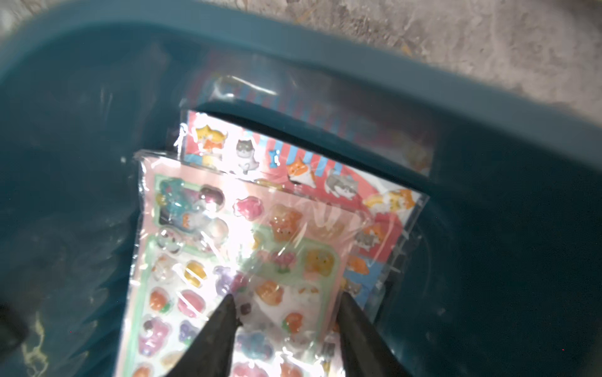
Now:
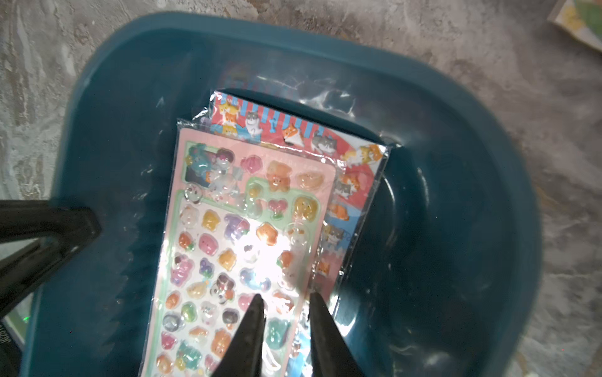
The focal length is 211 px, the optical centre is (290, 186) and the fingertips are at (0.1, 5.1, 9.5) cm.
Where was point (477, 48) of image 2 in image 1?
[584, 90]
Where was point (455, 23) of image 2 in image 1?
[558, 52]
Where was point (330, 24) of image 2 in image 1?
[387, 31]
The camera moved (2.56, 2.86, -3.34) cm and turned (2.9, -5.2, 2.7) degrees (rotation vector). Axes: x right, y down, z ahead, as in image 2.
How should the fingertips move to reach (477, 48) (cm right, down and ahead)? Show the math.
Same point in image 1: (584, 90)
Lens distortion: small
Corrected for the turn = (584, 90) rotated by (-2.9, 5.2, -2.7) degrees = (634, 74)
Disparity in x = 634 − 477 = 157 px
Pixels from centre = 634 − 290 = 344 px
Depth = (focal length × move right − pixels from centre × move ahead) / disparity = (211 × 2.56 − 344 × (-3.34)) / 157 = (540.16 − (-1148.96)) / 157 = 1689.12 / 157 = 10.8 cm
Right of the camera ≈ 9.6 cm
Down from the camera ≈ -6.6 cm
From the fingertips = (right, down, depth) − fingertips = (9.6, -6.6, 10.8) − (0.1, 5.1, 9.5) = (9.5, -11.7, 1.3) cm
Would the fingertips close on that exact spot? no
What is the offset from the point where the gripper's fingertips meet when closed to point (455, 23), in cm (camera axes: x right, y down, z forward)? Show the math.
Same point in image 1: (558, 52)
Lens distortion: small
Corrected for the turn = (558, 52) rotated by (-2.9, 5.2, -2.7) degrees = (596, 37)
Disparity in x = 596 − 455 = 141 px
Pixels from centre = 596 − 290 = 306 px
Depth = (focal length × move right − pixels from centre × move ahead) / disparity = (211 × 2.56 − 306 × (-3.34)) / 141 = (540.16 − (-1022.04)) / 141 = 1562.2 / 141 = 11.1 cm
Right of the camera ≈ 8.8 cm
Down from the camera ≈ -8.0 cm
From the fingertips = (right, down, depth) − fingertips = (8.8, -8.0, 11.1) − (0.1, 5.1, 9.5) = (8.7, -13.1, 1.6) cm
Would the fingertips close on that exact spot? no
